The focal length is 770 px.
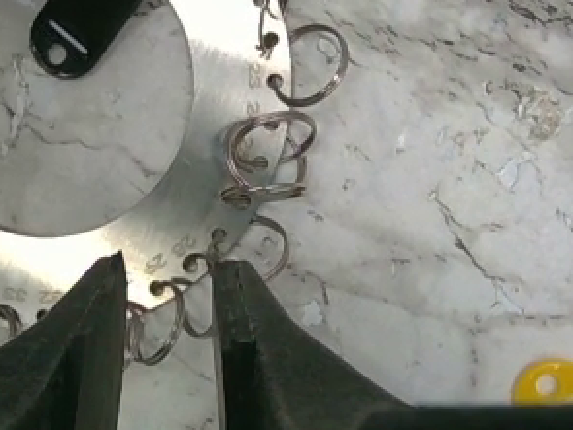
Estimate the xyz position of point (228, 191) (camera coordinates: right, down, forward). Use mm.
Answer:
(-16, -7, 212)

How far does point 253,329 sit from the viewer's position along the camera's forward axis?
10.5 cm

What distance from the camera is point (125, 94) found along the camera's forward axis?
0.697ft

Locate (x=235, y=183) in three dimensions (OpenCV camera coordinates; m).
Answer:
(-0.014, -0.009, 0.211)

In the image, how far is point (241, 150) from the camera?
0.21 m

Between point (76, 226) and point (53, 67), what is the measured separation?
0.05 m

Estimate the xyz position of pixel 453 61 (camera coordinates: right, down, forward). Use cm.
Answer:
(4.4, -4.1, 20.9)

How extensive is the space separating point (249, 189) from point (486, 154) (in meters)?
0.06

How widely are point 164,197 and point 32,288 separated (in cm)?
4.7

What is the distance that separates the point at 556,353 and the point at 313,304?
0.210 feet

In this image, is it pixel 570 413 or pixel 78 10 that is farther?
pixel 78 10

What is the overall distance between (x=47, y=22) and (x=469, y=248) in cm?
13.1

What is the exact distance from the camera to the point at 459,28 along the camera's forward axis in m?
0.21

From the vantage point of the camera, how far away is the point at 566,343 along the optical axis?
0.21 m

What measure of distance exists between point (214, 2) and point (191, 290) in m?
0.08

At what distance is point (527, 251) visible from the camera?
20.9 centimetres

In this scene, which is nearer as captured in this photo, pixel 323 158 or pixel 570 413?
pixel 570 413

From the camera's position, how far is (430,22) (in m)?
0.21

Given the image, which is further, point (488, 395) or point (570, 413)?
point (488, 395)

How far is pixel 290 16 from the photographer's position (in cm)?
21.0

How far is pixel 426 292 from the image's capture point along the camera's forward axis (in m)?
0.21
